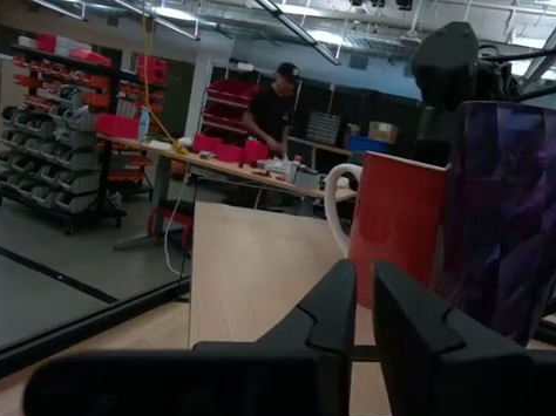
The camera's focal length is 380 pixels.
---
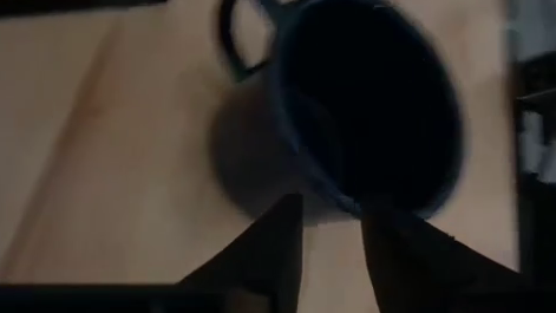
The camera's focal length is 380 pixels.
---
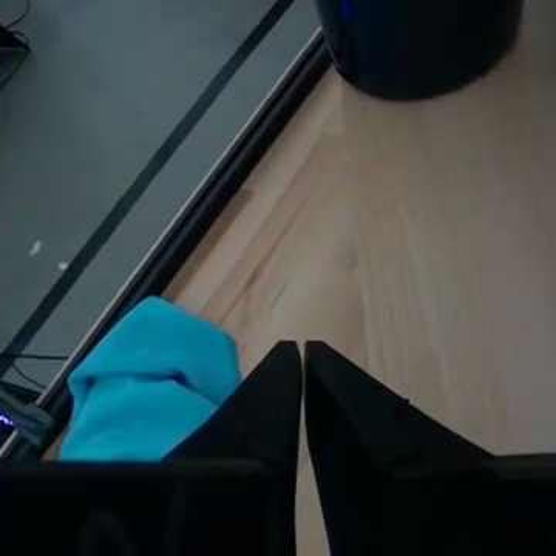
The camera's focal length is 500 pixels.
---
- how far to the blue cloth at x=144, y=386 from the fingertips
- 9.5 in.
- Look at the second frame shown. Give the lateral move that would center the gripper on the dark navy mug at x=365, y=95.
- 1.0 in to the right.
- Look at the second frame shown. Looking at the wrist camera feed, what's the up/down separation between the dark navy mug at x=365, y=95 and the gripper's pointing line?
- 0.4 in up.
